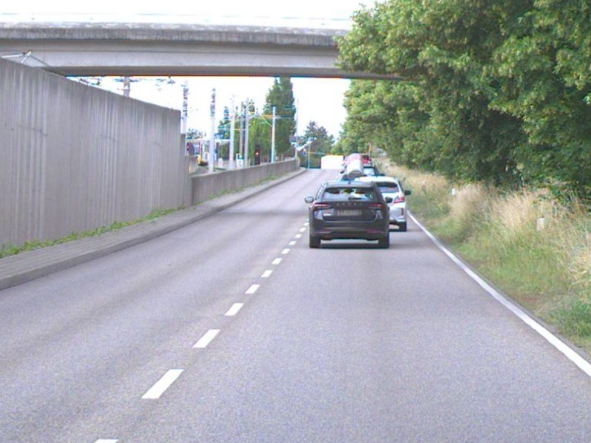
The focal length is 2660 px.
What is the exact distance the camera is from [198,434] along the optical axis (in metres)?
16.4

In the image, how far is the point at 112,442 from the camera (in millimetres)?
15757

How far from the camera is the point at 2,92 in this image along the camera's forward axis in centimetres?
4192

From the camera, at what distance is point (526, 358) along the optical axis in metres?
23.6

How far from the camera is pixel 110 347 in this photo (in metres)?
24.9

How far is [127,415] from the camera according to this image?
57.9 ft

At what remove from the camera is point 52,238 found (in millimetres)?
48566

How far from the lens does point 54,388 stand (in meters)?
19.7
